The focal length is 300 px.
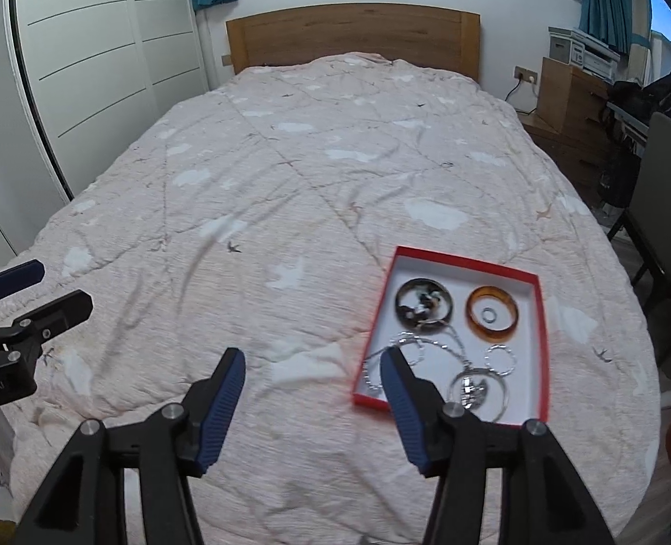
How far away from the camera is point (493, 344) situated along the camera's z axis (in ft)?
1.02

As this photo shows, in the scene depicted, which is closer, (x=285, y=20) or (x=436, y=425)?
(x=436, y=425)

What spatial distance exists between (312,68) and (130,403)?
1531 millimetres

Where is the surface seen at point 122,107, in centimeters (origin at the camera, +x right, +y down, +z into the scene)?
(-105.1, -84.6, 103.3)

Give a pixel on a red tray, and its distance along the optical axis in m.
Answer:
(543,346), 0.268 m

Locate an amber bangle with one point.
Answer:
[493, 321]

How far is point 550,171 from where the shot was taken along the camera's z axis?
566 mm

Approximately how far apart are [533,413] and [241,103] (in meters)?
1.30

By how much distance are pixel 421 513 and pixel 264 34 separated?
7.083 ft

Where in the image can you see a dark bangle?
(425, 306)

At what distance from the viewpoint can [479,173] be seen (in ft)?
1.95

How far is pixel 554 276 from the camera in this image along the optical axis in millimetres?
363

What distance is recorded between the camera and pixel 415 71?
3.754 feet

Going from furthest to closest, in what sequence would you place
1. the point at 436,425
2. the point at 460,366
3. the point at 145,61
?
the point at 145,61, the point at 460,366, the point at 436,425

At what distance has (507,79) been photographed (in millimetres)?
1341

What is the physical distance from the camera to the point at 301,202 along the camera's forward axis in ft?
1.67

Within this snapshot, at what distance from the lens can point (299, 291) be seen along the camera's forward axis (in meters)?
0.38

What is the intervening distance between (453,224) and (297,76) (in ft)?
4.04

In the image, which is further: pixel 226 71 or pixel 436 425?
pixel 226 71

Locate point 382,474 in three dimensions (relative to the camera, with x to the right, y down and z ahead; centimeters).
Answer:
(4.5, 17.9, 21.9)
